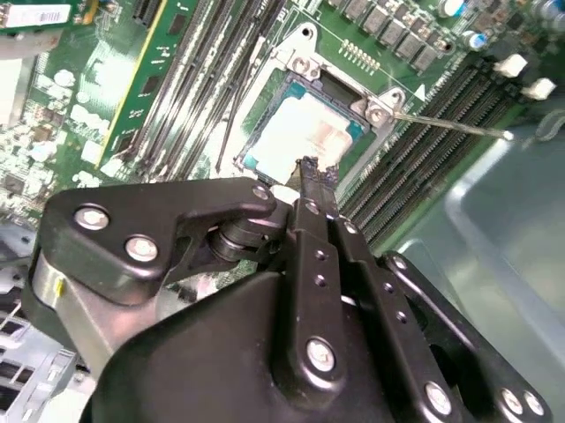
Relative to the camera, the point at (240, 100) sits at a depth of 18.0 centimetres.
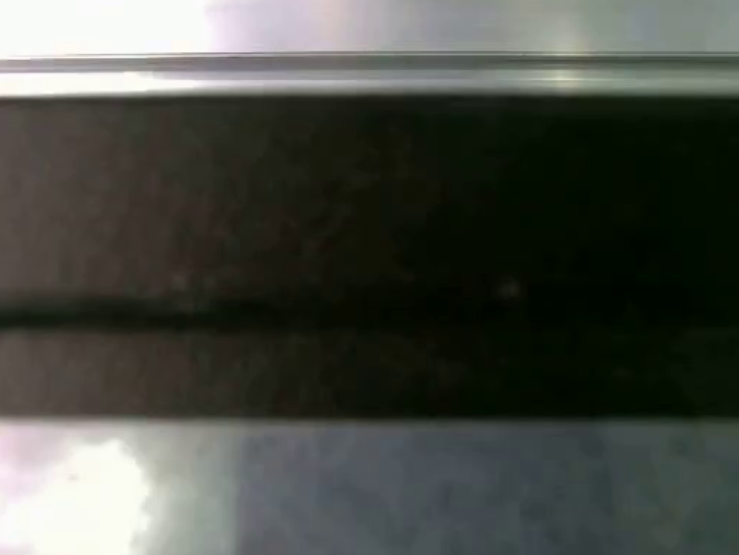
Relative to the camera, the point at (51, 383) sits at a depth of 17.5 centimetres.
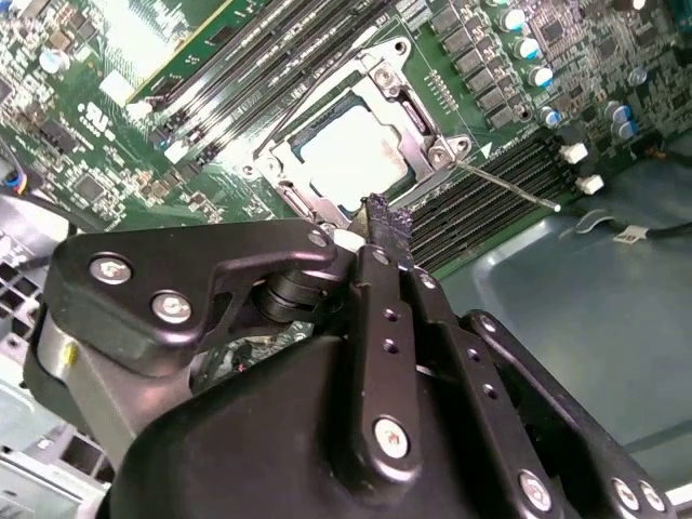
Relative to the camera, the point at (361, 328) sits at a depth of 8.4 centimetres.
